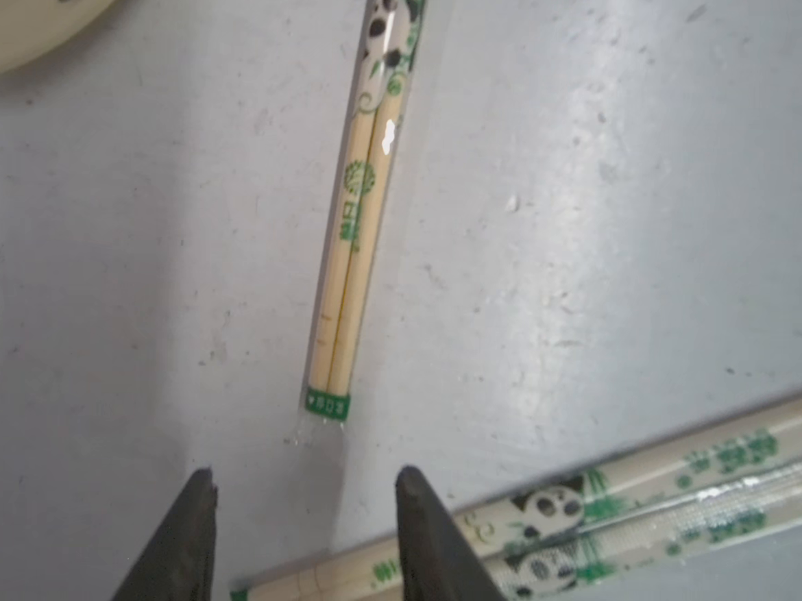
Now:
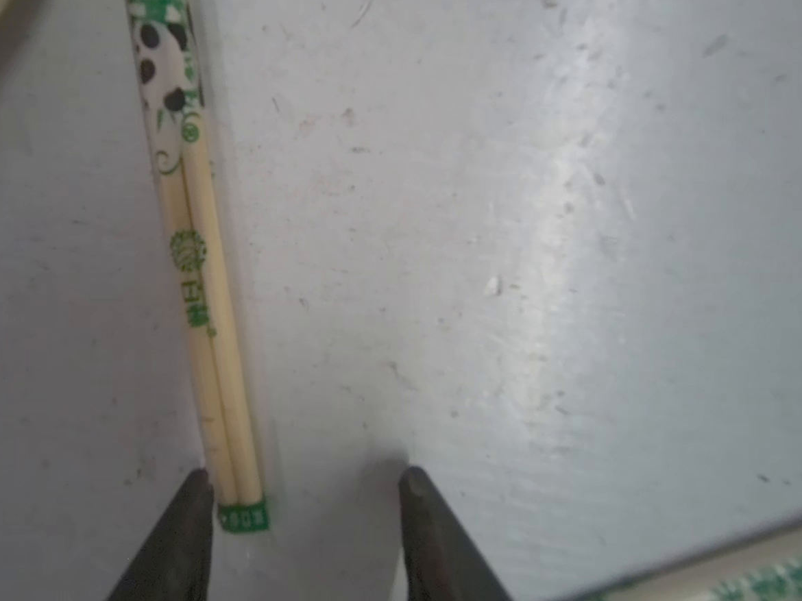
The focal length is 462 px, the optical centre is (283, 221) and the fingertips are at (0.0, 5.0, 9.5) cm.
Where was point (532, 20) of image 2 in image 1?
out of view
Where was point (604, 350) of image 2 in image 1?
[601, 259]
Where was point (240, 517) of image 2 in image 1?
[325, 403]
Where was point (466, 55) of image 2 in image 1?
[498, 15]
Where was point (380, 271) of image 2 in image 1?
[421, 189]
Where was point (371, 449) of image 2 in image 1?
[407, 338]
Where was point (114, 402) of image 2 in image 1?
[196, 295]
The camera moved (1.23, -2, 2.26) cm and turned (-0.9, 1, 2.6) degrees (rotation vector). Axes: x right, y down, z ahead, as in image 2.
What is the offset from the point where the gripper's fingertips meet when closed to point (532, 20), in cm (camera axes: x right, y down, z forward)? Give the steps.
In image 1: out of view, so can't triangulate
Estimated depth: about 8.2 cm
Right of the camera: about 4.4 cm
Down from the camera: about -3.4 cm
Offset = (right, down, depth) - fingertips = (4.4, -3.4, 8.2) - (0.0, 5.0, 9.5) = (4.4, -8.4, -1.3) cm
Between the fingers? no
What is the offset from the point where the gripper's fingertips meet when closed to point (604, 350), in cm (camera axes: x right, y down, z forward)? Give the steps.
In image 1: (601, 259)
Lens distortion: small
With the camera's turn undone = (601, 259) rotated by (0.9, -1, -2.6) degrees = (590, 237)
Disparity in y = 237 - 350 = -113 px
Pixels from centre = 237 - 221 = 16 px
Depth = (focal length * move down - pixels from centre * move ahead) / disparity = (462 * (-2) - 16 * 2.26) / (-113) = (-924 - 36.16) / (-113) = -960.16 / (-113) = 8.5 cm
Right of the camera: about 5.9 cm
Down from the camera: about 2.2 cm
Offset = (right, down, depth) - fingertips = (5.9, 2.2, 8.5) - (0.0, 5.0, 9.5) = (5.9, -2.8, -1.0) cm
Between the fingers? no
